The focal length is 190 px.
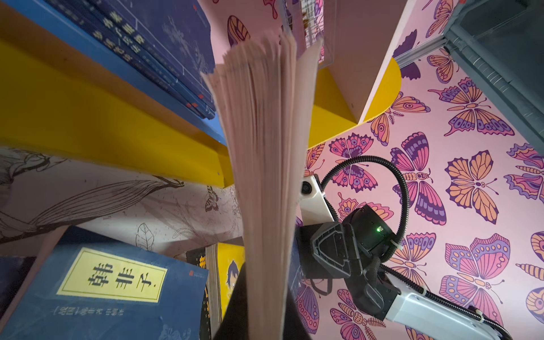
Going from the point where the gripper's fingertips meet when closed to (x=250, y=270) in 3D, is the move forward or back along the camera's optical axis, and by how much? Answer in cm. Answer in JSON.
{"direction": "back", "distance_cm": 2.8}

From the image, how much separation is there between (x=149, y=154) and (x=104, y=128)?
0.07m

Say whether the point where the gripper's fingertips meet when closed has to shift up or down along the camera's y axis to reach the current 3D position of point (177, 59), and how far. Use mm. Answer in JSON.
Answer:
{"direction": "up", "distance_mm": 143}

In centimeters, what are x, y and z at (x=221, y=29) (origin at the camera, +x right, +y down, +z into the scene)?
(-10.1, -32.1, 48.1)

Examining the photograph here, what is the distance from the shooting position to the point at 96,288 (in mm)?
156

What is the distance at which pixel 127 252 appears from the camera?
0.18 m

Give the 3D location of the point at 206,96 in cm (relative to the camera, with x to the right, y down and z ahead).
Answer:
(-6.2, -7.4, 21.7)

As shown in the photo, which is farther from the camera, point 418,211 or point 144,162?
point 418,211

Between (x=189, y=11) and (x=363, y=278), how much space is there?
433mm

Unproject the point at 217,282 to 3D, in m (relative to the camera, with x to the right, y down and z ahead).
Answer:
(-0.069, 0.172, 0.301)

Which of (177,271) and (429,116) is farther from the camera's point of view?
(429,116)

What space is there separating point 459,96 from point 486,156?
0.23 m

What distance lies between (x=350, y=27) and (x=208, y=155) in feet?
1.35

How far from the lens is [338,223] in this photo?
0.27 m

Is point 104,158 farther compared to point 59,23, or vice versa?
point 104,158

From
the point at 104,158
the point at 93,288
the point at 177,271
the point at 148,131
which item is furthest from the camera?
the point at 148,131

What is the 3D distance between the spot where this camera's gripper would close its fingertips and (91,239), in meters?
0.15

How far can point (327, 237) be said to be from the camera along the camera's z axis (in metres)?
0.26

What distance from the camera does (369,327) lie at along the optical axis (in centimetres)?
64.3

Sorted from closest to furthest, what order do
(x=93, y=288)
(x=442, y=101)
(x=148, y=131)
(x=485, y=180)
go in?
(x=93, y=288) < (x=148, y=131) < (x=485, y=180) < (x=442, y=101)

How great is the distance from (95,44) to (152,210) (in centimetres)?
22.8

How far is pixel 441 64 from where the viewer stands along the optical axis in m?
0.77

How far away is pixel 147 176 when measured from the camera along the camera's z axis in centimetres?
31.9

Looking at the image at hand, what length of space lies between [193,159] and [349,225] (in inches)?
13.80

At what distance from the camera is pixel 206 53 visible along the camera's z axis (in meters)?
0.24

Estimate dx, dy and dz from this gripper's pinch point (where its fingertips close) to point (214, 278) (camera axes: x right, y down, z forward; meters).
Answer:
(-0.073, 0.117, 0.209)

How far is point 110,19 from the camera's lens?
0.428 feet
